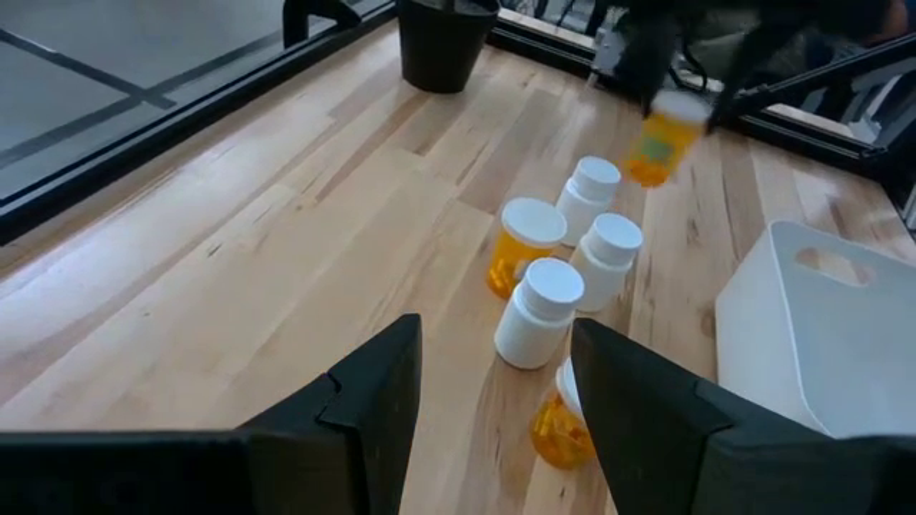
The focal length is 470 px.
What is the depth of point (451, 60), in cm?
52.8
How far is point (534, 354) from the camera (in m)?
0.30
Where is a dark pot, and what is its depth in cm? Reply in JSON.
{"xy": [447, 45], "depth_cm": 51.2}
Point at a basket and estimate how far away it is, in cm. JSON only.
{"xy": [816, 329], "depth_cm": 36.9}
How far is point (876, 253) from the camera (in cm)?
34.8
